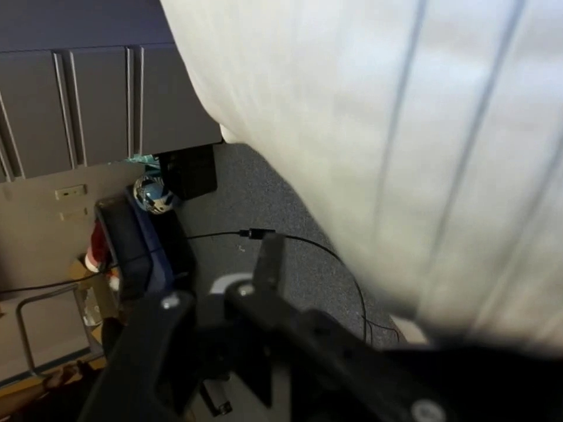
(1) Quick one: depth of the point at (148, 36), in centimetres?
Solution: It's 120.0 cm away.
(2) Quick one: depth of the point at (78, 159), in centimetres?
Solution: Roughly 131.3 cm from the viewpoint.
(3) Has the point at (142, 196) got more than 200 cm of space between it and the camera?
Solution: yes
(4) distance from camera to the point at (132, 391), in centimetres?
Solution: About 8.4 cm.
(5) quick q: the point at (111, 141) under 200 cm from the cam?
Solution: yes
